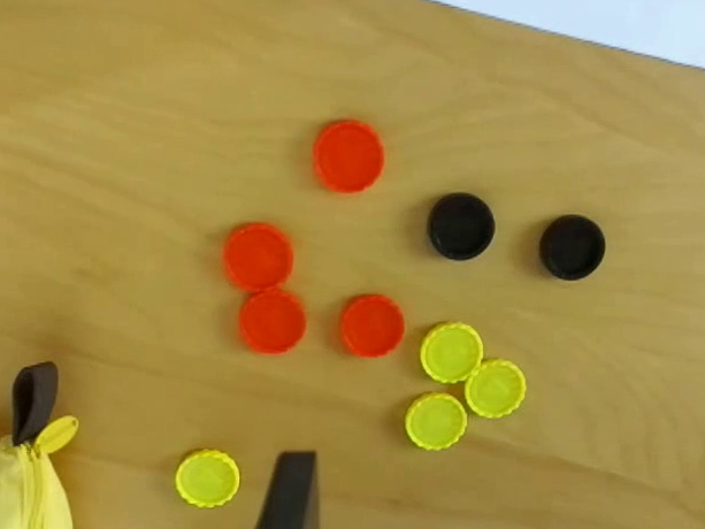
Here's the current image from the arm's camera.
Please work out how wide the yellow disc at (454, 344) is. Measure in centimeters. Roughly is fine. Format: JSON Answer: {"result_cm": 3}
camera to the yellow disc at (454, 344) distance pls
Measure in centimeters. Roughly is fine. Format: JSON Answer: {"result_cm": 42}
